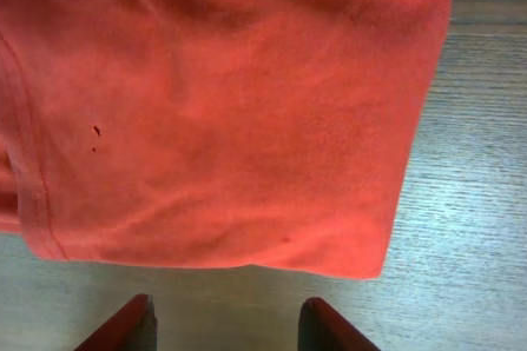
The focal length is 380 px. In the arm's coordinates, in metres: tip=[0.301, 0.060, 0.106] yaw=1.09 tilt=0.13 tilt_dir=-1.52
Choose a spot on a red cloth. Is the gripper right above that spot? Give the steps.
Red cloth: pixel (152, 116)
Where the gripper would land: (251, 151)
Error right in the image ≈ -0.046 m
Error up in the image ≈ 0.017 m
Image right, in the arm's axes = (cos(yaw), sin(yaw)) = (cos(1.09), sin(1.09)) = (0.462, 0.887)
Image up, in the arm's axes = (-sin(yaw), cos(yaw)) = (-0.887, 0.462)
Move = error right × image right + error up × image up = -0.046 × (0.462, 0.887) + 0.017 × (-0.887, 0.462) = (-0.036, -0.033) m
Target = tip + move = (0.301, 0.060) + (-0.036, -0.033) = (0.265, 0.027) m
Length of the move = √((-0.036)² + (-0.033)²) = 0.049 m
Lined up (within 0.02 m)? 0.049 ≥ 0.02, so no
